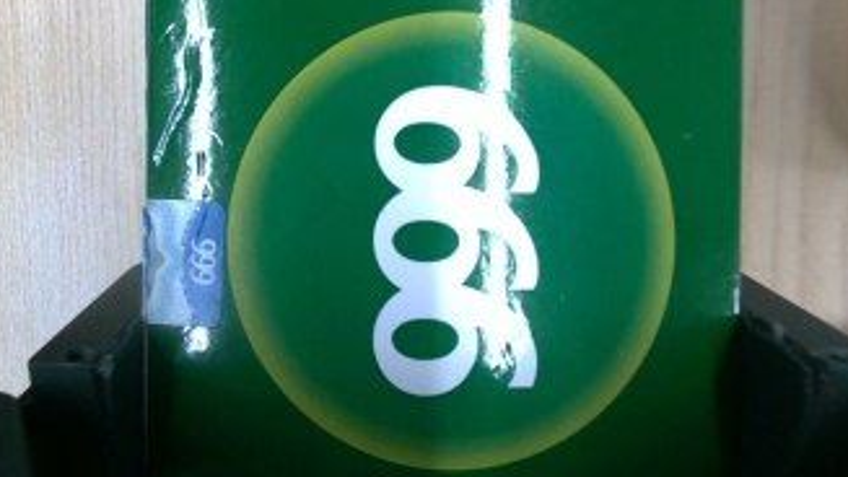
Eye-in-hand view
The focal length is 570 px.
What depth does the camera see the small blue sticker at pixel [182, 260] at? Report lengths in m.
0.074
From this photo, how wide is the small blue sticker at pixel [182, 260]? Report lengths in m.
0.010
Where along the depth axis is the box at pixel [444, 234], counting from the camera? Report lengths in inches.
2.9
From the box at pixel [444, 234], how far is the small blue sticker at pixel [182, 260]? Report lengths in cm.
3.4
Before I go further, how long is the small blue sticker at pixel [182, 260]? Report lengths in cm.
1.6
